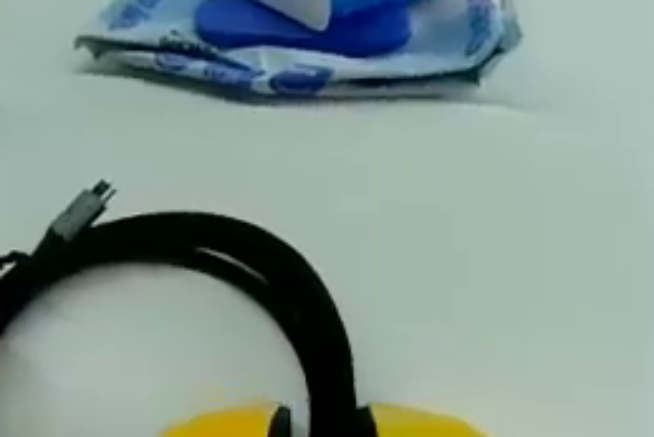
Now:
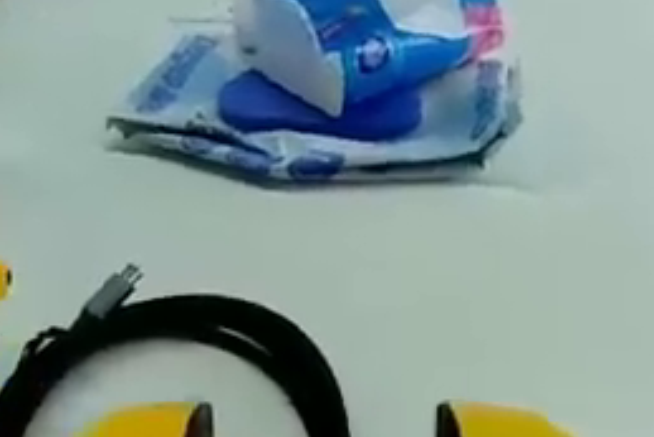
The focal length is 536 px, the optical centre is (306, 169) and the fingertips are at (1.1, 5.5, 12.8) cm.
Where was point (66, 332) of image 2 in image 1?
[29, 256]
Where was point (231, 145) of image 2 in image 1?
[208, 60]
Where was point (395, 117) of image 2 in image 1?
[384, 33]
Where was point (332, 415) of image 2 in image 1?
[330, 349]
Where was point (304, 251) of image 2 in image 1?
[288, 164]
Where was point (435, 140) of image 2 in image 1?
[428, 56]
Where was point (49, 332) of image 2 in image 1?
[9, 257]
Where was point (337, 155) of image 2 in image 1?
[323, 68]
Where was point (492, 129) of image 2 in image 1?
[489, 45]
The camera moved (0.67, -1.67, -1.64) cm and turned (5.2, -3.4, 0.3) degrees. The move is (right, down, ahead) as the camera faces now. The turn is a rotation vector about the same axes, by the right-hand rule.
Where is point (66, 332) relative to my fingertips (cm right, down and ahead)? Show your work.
Match in image 1: (29, 256)
Lens distortion: too large to triangulate
Depth by eye ≈ 18.2 cm
Right of the camera ≈ -9.1 cm
Down from the camera ≈ 6.2 cm
Offset = (right, down, depth) − fingertips = (-9.1, 6.2, 18.2) − (1.1, 5.5, 12.8) = (-10.2, 0.7, 5.4) cm
Is that point where the fingertips would close? no
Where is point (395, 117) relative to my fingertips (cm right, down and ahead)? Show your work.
Match in image 1: (384, 33)
Lens distortion: too large to triangulate
Depth by eye ≈ 27.2 cm
Right of the camera = (x − centre x) × depth ÷ focal length = (395 − 306) × 27.2 ÷ 536 = 4.5 cm
Down from the camera = (y − centre y) × depth ÷ focal length = (117 − 169) × 27.2 ÷ 536 = -2.6 cm
Offset = (right, down, depth) − fingertips = (4.5, -2.6, 27.2) − (1.1, 5.5, 12.8) = (3.4, -8.1, 14.4) cm
Is that point where the fingertips would close? no
